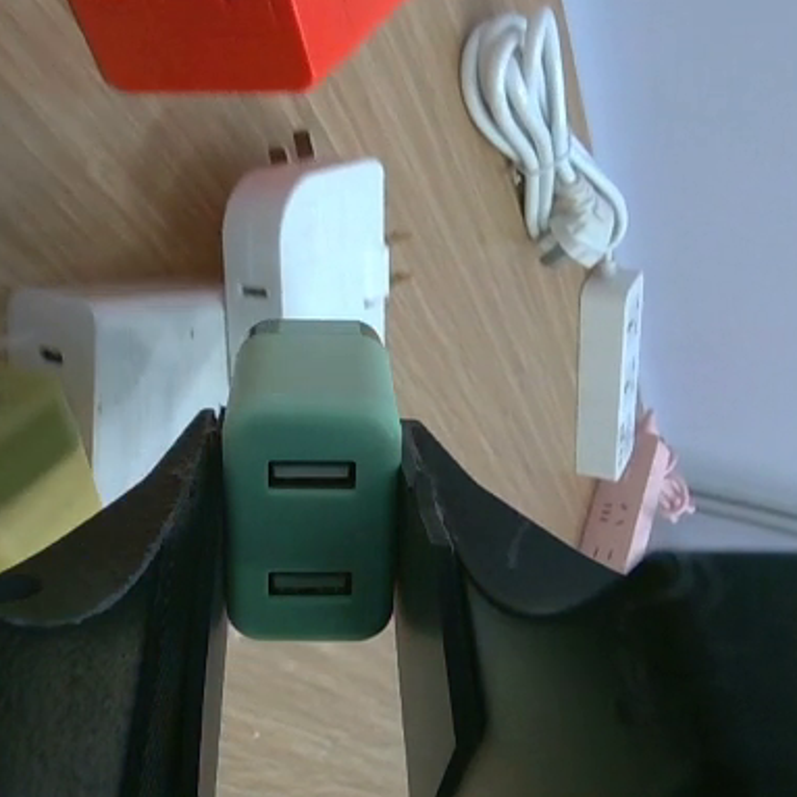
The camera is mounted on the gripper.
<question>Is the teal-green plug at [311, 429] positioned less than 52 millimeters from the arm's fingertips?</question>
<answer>yes</answer>
